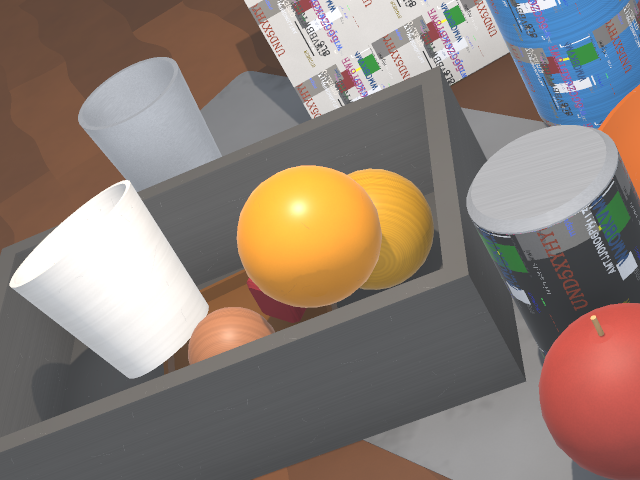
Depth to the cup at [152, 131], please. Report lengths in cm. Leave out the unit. 94.1
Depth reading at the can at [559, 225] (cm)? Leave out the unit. 67.8
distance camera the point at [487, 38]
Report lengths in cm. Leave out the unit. 100.7
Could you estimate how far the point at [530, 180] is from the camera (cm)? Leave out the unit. 70.2
